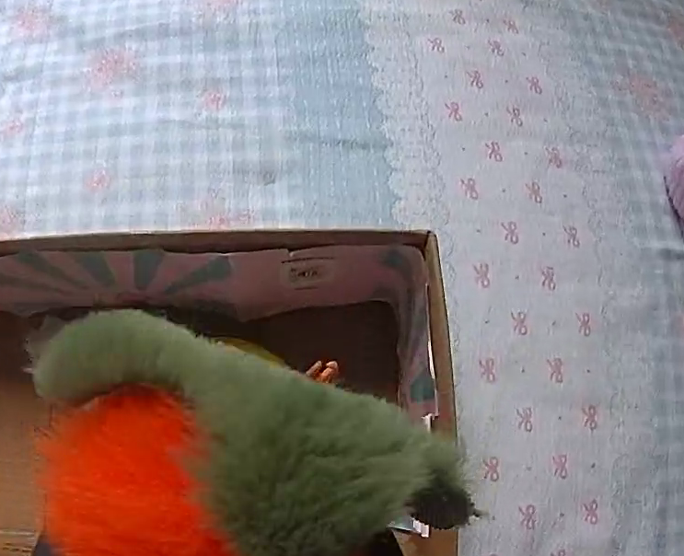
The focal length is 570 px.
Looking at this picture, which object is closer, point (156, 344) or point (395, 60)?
point (156, 344)

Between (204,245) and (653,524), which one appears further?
(653,524)

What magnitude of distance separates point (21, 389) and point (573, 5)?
0.538 meters

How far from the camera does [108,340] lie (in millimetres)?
83

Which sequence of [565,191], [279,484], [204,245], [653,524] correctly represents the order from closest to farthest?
[279,484]
[204,245]
[653,524]
[565,191]

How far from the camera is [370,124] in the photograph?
390mm

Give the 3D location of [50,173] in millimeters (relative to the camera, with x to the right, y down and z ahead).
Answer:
(-207, -81, 367)

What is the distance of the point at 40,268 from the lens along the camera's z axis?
274 mm

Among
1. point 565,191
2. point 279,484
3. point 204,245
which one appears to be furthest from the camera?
point 565,191

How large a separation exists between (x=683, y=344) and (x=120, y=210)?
0.412m

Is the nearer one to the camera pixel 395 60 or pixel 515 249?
pixel 515 249

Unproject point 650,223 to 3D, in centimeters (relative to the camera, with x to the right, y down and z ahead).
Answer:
(23.5, -4.6, 37.9)

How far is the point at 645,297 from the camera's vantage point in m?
0.364

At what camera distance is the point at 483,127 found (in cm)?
39.4

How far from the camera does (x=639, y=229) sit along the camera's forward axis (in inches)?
14.87

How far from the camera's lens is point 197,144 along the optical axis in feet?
1.241

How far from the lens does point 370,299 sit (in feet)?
1.115

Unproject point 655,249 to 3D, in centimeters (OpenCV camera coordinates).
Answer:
(23.6, -2.7, 37.3)

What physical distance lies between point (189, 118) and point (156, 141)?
0.029 m

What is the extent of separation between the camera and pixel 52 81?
1.283ft

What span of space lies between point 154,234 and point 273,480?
8.30 inches

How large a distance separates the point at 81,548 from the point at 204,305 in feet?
0.855

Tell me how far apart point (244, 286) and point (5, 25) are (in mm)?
358
